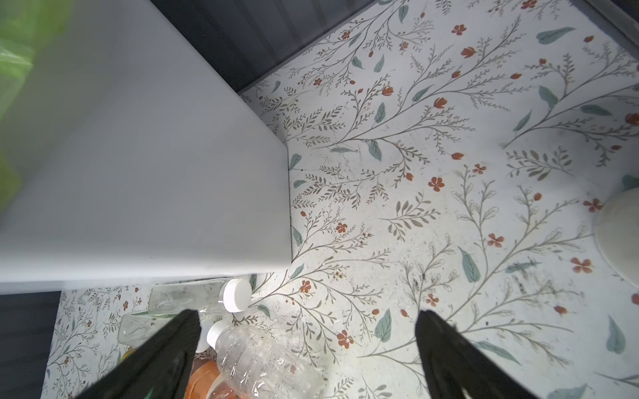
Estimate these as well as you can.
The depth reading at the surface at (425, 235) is 26.1 centimetres.
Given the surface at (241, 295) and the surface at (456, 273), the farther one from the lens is the surface at (241, 295).
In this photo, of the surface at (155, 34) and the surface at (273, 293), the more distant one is the surface at (273, 293).
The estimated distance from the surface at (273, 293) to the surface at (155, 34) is 30.0 centimetres.
